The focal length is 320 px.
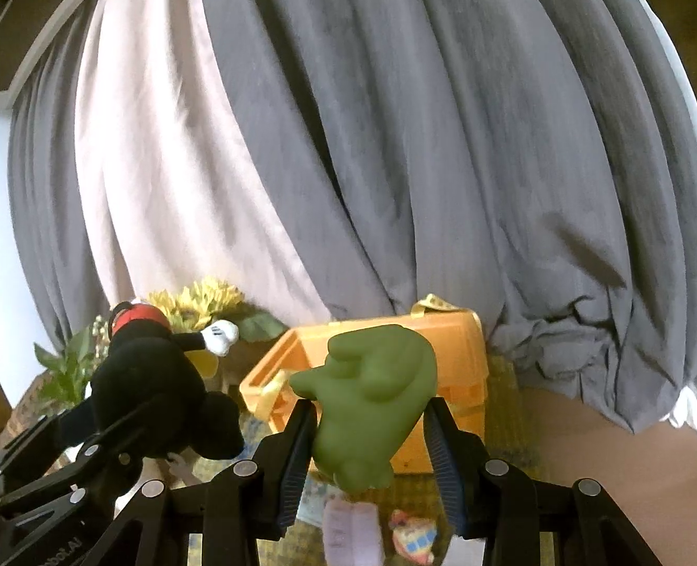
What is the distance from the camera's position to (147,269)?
1.806 feet

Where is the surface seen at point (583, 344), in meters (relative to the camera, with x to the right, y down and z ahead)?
(0.357, 0.084, 0.389)

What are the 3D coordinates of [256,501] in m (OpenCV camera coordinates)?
(-0.023, 0.051, 0.062)

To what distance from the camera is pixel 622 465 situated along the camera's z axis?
0.788 feet

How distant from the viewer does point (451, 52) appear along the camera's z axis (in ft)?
1.18

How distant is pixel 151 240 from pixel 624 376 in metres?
0.83

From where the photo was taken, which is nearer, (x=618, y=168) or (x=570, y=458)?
(x=618, y=168)

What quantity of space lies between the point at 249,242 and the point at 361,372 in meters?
0.51

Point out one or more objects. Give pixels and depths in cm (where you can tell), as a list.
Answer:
- small booklet (354, 537): 22.9 cm
- colourful small toy (415, 537): 22.2 cm
- green soft toy (370, 406): 9.2 cm
- open orange bin (464, 359)

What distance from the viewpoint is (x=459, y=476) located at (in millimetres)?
64

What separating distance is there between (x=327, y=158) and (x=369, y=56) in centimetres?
17.4

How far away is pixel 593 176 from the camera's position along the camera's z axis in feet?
0.94

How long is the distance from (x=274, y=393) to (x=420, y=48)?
467 mm

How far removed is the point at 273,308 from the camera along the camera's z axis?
576mm

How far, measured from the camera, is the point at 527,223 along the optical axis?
1.292 feet

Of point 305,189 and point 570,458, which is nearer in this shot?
point 570,458

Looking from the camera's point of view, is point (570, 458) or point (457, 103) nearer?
point (570, 458)

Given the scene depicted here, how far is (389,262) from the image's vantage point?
48.6 centimetres
